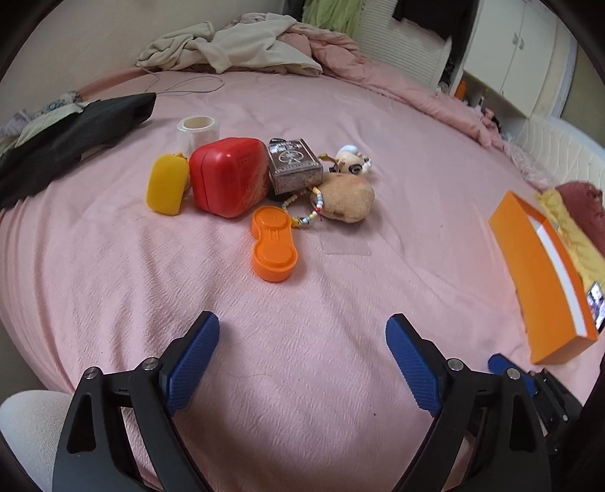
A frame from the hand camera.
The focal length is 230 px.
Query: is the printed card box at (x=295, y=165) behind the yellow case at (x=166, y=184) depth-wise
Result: Yep
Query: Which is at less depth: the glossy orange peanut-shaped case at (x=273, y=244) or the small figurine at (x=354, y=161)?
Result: glossy orange peanut-shaped case
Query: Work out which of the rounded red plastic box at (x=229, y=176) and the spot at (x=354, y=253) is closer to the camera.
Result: rounded red plastic box at (x=229, y=176)
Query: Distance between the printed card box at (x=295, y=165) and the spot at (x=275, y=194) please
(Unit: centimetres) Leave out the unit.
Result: 2.8
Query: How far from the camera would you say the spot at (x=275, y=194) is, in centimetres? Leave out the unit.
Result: 18.1
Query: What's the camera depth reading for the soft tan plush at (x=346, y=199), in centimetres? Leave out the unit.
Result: 17.4
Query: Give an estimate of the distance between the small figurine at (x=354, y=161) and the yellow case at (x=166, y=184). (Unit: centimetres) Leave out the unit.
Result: 17.8
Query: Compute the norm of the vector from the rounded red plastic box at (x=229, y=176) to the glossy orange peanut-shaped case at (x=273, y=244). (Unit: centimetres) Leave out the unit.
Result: 5.5
